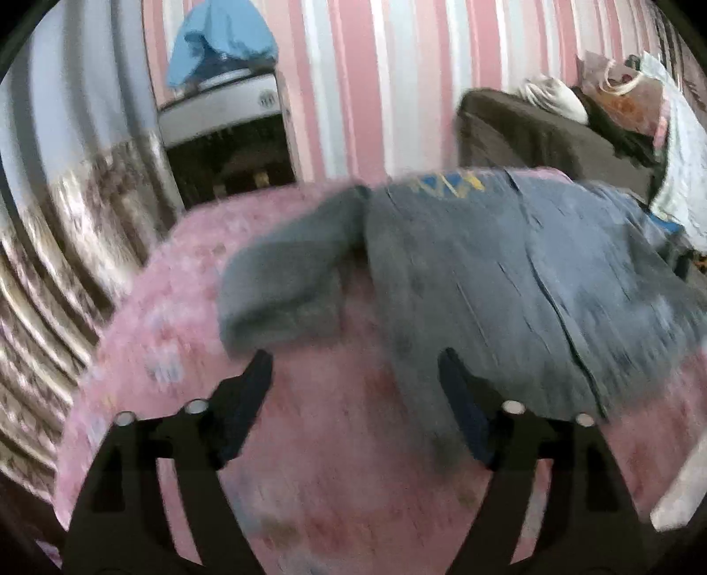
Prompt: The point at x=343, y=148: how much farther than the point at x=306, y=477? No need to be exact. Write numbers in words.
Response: eighty centimetres

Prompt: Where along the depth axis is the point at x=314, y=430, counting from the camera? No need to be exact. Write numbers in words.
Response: nineteen centimetres

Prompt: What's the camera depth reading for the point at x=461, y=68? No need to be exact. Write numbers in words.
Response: seventy-five centimetres

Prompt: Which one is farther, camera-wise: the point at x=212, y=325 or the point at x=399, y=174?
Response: the point at x=399, y=174

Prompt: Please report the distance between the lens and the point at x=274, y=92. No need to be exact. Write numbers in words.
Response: fifty-three centimetres

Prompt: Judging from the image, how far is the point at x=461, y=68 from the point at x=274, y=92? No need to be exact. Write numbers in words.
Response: seventy-four centimetres

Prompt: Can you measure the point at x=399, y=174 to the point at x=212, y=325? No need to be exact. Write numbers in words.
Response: ninety-eight centimetres

